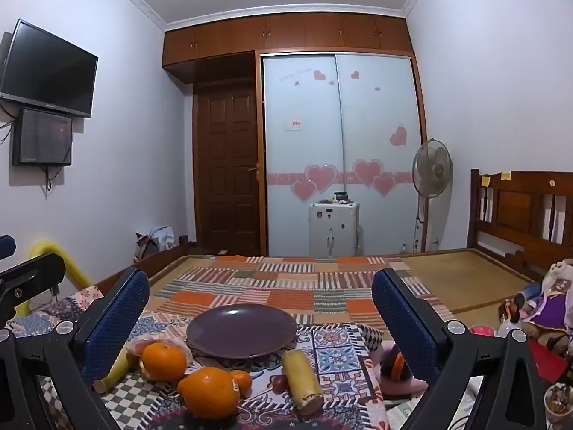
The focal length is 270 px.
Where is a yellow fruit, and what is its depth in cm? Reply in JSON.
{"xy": [209, 392], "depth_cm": 22.6}
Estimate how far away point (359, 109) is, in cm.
216.7
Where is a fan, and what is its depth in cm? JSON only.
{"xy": [432, 166], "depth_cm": 159.5}
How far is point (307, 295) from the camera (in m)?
1.01
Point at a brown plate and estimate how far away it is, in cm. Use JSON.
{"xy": [233, 332], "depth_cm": 44.1}
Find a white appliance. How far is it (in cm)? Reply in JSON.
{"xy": [332, 222], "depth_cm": 190.6}
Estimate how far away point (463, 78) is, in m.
1.28
